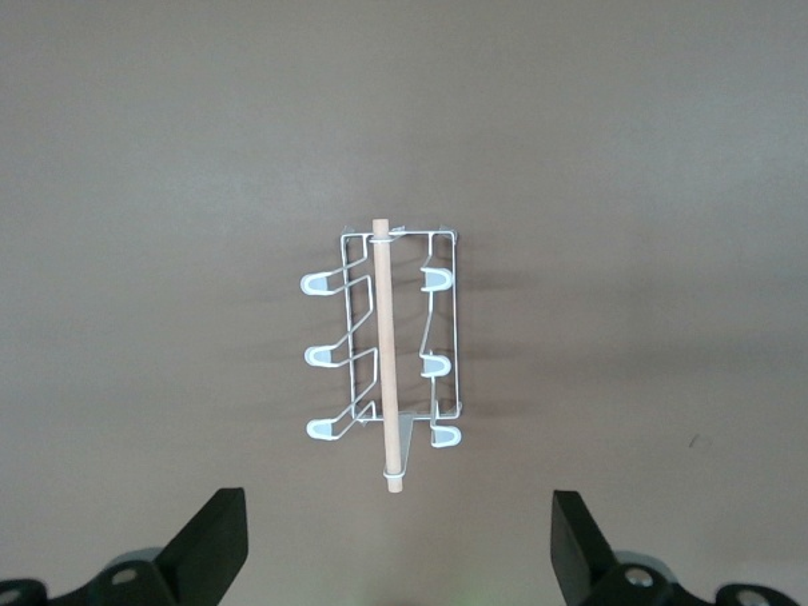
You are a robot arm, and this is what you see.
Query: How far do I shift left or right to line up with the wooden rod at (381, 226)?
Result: 0.032 meters left
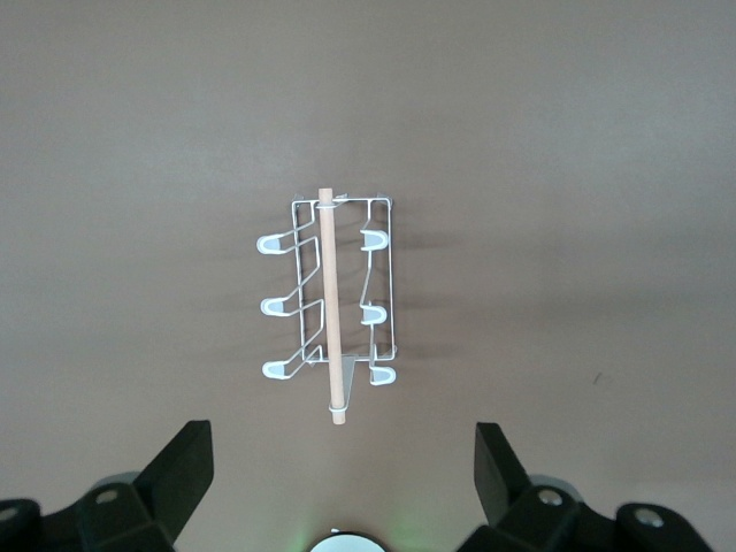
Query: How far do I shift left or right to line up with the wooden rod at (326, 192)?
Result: 0.034 meters left
